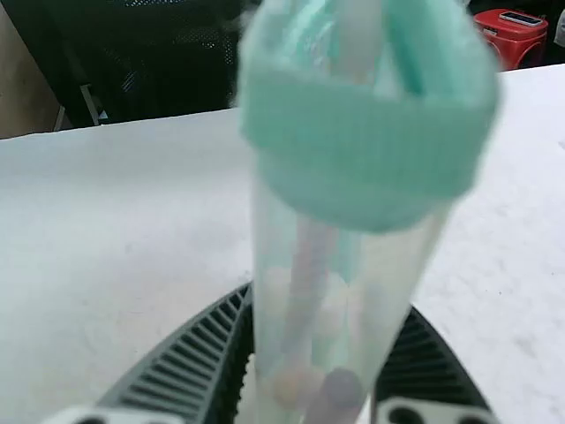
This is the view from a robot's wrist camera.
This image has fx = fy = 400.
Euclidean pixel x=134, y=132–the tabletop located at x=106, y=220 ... 133 millimeters
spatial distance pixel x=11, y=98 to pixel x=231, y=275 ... 1029 millimeters
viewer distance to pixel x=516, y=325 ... 256 millimeters
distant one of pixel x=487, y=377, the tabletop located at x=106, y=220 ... the tabletop located at x=106, y=220
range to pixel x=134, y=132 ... 424 millimeters
